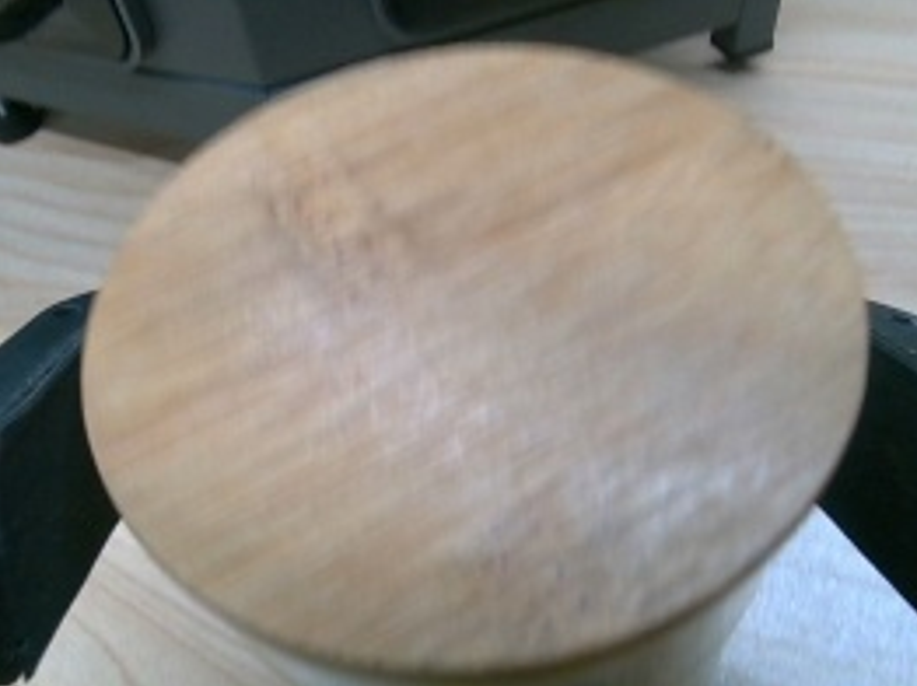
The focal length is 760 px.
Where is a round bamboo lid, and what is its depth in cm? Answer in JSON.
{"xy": [477, 358], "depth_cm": 6.2}
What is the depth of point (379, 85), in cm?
7.6
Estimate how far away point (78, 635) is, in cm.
14.0
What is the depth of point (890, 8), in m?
0.23
